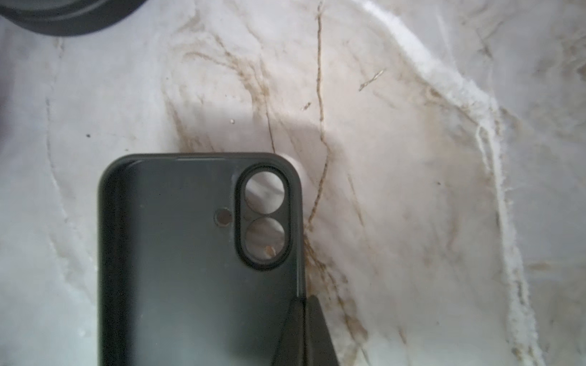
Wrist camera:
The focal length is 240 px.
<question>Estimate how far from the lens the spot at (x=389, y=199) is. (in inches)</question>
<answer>Roughly 4.2 inches</answer>
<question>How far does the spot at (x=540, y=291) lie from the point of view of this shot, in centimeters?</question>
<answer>Roughly 10.1 centimeters</answer>
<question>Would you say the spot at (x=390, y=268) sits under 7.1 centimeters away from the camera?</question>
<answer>No</answer>
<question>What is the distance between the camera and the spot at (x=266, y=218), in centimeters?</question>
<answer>Roughly 11.3 centimeters</answer>
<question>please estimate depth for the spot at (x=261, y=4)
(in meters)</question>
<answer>Roughly 0.113 meters</answer>
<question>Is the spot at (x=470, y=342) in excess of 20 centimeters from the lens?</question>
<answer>No</answer>
